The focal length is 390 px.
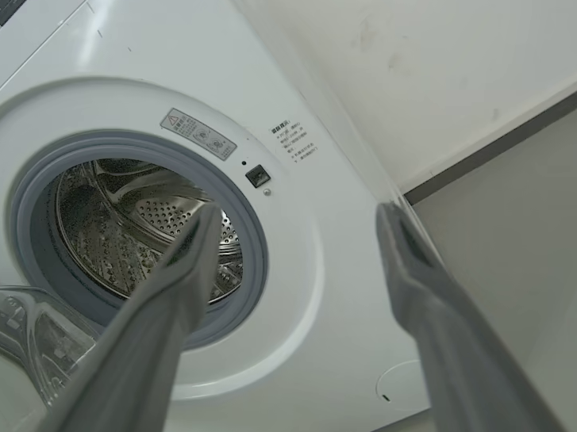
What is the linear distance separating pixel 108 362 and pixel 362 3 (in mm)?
976

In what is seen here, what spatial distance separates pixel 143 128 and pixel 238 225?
0.522 ft

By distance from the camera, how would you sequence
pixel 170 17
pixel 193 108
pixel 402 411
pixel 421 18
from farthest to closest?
pixel 421 18 > pixel 402 411 > pixel 193 108 > pixel 170 17

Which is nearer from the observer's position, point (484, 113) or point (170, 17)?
point (170, 17)

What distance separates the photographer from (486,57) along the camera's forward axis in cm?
91.2

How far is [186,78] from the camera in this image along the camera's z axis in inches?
15.35

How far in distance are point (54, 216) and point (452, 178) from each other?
93.0cm

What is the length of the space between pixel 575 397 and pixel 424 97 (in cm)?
70.1

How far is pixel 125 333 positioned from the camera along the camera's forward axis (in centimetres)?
7.5

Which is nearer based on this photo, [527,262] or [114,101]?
[114,101]

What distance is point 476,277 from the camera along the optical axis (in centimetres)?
78.3

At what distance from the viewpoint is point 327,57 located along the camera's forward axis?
0.932 meters

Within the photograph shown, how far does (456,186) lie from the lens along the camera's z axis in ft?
3.407

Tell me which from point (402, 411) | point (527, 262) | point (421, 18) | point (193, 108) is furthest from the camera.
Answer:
point (421, 18)

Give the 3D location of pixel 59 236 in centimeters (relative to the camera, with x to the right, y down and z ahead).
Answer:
(-33.9, 3.0, 58.1)

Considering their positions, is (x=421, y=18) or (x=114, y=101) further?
(x=421, y=18)

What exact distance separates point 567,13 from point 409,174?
518 millimetres

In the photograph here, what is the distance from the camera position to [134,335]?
75 millimetres

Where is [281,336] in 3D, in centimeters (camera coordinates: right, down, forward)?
(-1.1, 17.4, 57.9)

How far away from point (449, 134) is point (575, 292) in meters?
0.507

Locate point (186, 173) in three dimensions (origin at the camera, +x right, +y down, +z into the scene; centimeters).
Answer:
(-12.1, -5.1, 46.1)

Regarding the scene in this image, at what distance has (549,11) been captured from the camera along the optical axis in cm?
85.8

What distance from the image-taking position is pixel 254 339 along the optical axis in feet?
1.926
